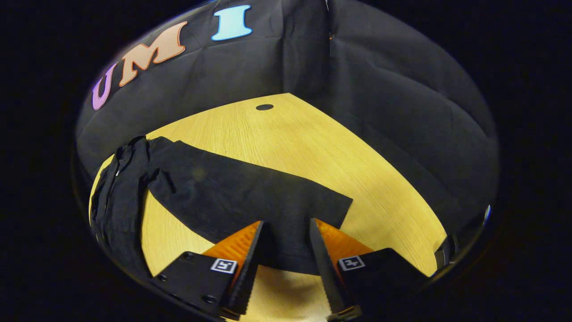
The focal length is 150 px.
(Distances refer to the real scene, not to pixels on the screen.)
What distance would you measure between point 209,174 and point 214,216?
0.259 ft

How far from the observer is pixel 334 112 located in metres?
0.736

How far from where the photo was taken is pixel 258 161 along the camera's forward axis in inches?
8.69

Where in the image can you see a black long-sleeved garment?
[120,192]

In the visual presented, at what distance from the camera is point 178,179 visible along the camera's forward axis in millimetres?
199

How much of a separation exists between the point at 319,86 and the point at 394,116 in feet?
1.285

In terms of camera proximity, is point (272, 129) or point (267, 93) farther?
point (267, 93)

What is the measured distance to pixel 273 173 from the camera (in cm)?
20.0

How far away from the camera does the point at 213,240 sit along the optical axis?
13.4 cm

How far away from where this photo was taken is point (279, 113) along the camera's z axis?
34.5 cm

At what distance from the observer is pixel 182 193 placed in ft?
0.581

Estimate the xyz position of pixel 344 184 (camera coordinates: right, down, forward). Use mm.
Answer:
(82, 14, 181)

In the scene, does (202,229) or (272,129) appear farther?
(272,129)

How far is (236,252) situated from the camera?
0.085 meters

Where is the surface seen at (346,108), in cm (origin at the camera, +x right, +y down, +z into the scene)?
(33.8, -39.8, 65.3)

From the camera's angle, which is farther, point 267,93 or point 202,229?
point 267,93

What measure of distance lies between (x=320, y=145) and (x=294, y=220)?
15.5 centimetres

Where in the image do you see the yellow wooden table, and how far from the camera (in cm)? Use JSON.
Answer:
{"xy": [313, 151], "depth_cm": 23.2}

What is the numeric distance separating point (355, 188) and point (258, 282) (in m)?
0.168
